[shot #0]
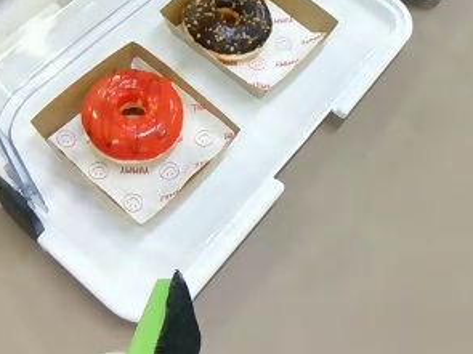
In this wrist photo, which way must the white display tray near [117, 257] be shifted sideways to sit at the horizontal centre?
Right
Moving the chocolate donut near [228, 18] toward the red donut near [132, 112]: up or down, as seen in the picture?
Down
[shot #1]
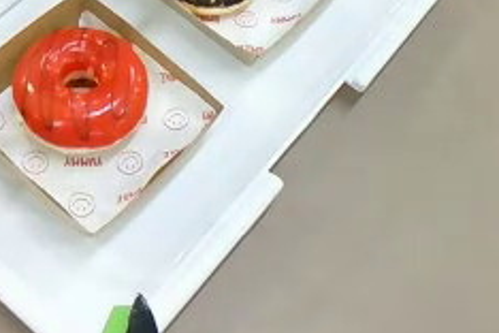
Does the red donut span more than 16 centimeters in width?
No
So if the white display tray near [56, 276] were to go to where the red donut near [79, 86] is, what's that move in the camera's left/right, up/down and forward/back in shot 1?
0 centimeters to the right, 12 centimeters up, 5 centimeters forward
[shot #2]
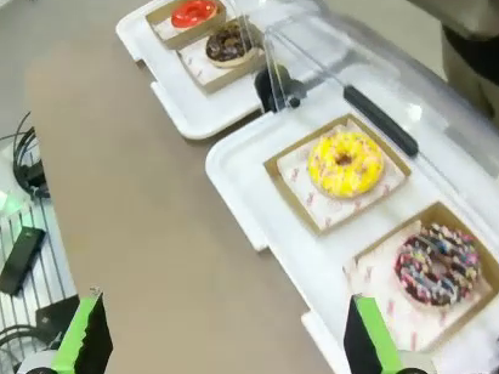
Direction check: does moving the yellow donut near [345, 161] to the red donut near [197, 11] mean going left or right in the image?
Left
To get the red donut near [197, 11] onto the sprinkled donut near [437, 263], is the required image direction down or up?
Down
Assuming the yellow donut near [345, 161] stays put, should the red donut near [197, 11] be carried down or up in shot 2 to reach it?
Down
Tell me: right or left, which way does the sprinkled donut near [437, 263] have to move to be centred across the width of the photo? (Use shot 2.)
Left
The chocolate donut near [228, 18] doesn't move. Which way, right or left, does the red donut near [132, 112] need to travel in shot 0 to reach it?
Right
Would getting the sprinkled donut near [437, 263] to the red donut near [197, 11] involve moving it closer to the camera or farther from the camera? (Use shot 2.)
Farther
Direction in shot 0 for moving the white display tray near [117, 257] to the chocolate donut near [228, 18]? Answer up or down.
Up
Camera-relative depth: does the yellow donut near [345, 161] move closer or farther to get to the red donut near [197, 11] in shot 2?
Farther
